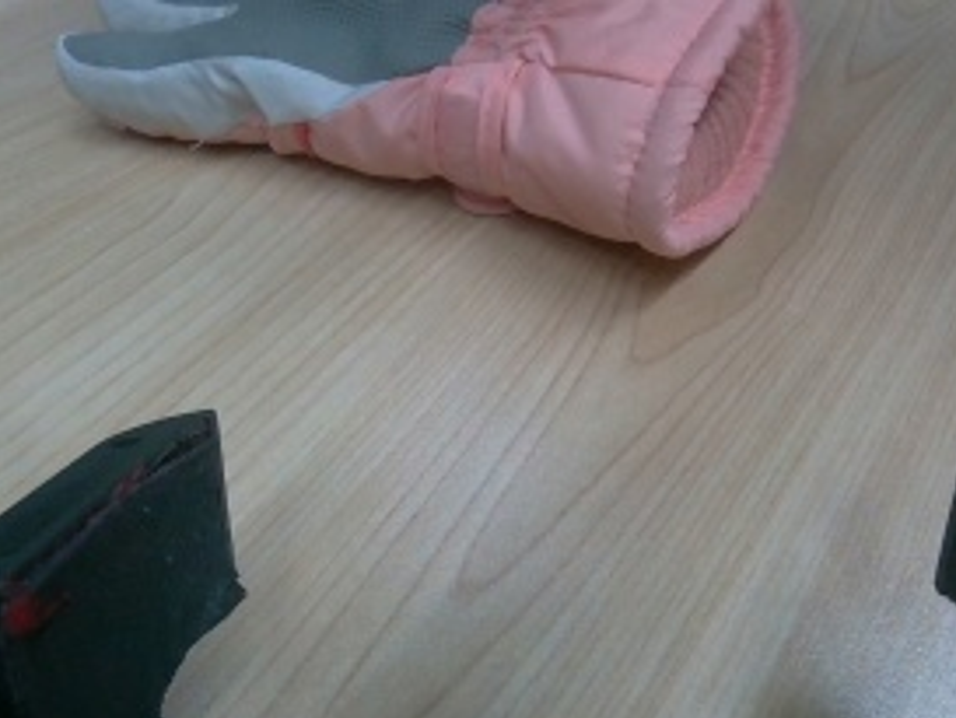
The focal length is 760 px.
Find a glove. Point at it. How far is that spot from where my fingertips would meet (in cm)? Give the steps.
Where the fingertips would meet: at (579, 471), depth ≈ 11.4 cm
Glove: at (593, 110), depth ≈ 15.2 cm
Ahead = object depth − fingertip depth = 15.2 − 11.4 = 3.8 cm
Right of the fingertips ≈ 0.6 cm
Down from the fingertips ≈ -7.0 cm
Distance = √(ahead² + right² + down²) = √(3.8² + 0.6² + (-7.0)²) = 8.0 cm
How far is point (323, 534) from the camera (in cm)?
13.3
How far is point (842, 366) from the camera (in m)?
0.152
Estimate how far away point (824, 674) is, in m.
0.114
